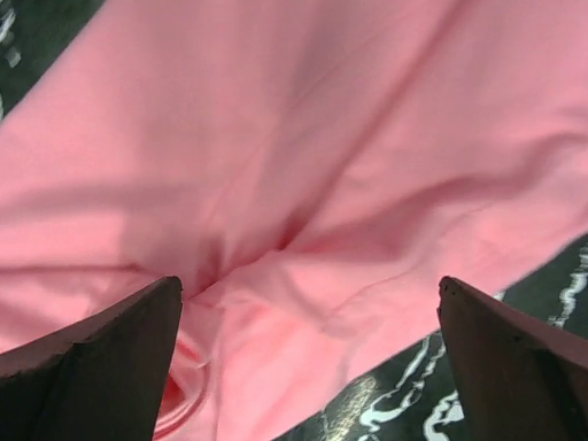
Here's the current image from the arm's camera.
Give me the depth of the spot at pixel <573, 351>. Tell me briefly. About 3.2 inches.
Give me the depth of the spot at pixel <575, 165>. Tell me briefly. About 6.8 inches.
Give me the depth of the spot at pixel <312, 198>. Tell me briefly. About 7.7 inches.
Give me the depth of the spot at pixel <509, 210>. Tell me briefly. About 7.1 inches.
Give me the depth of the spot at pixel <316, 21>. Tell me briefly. About 6.6 inches.
